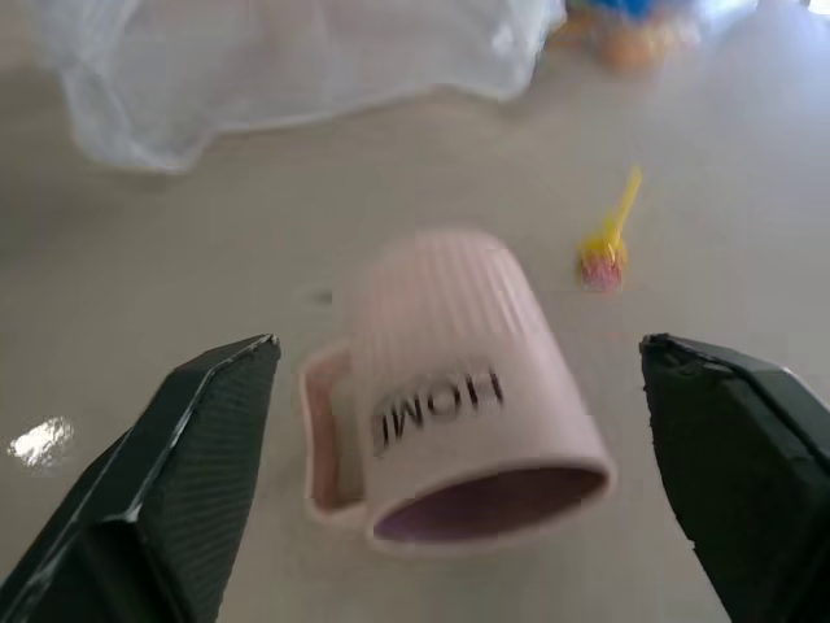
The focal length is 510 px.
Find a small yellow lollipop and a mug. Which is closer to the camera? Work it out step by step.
Small yellow lollipop: pixel (603, 256), depth ≈ 26.0 cm
Mug: pixel (483, 451), depth ≈ 14.1 cm
Comparison: 14.1 < 26.0
Closer to the camera: mug
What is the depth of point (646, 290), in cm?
26.5
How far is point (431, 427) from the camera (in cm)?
14.8
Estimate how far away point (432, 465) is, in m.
0.143
